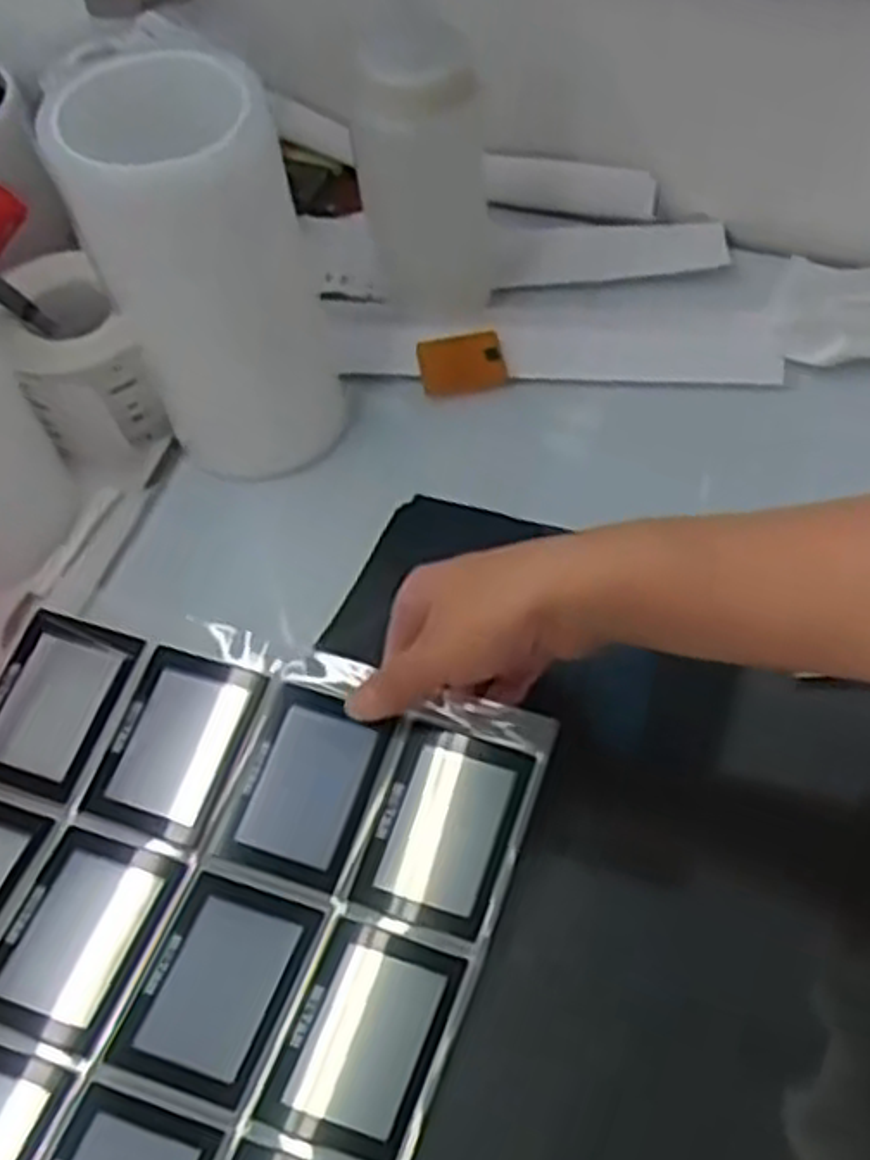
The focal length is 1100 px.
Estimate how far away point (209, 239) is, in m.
0.528
